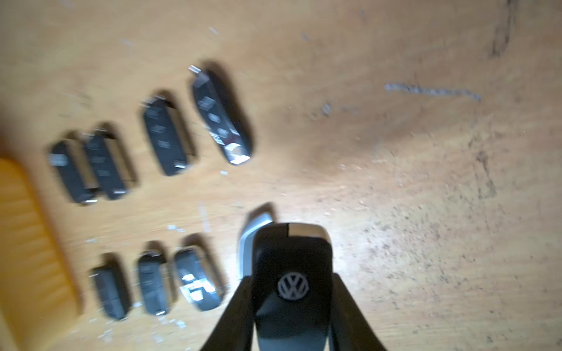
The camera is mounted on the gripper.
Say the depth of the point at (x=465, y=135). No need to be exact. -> 6 inches.
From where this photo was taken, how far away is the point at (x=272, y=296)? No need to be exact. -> Looks like 3 inches.
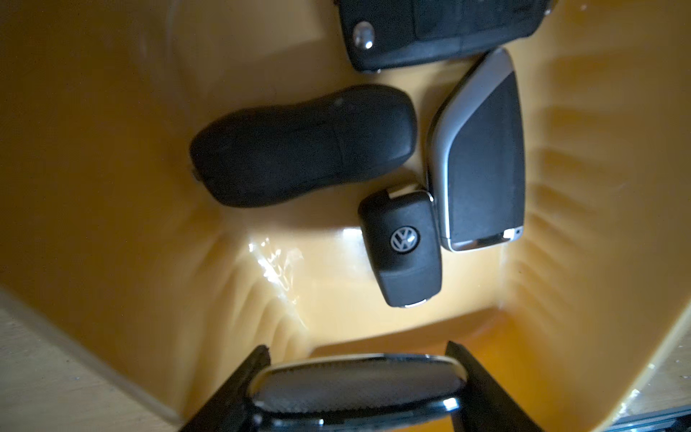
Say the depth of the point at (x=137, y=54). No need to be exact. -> 3 inches.
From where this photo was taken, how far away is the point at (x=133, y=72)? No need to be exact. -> Looks like 3 inches.
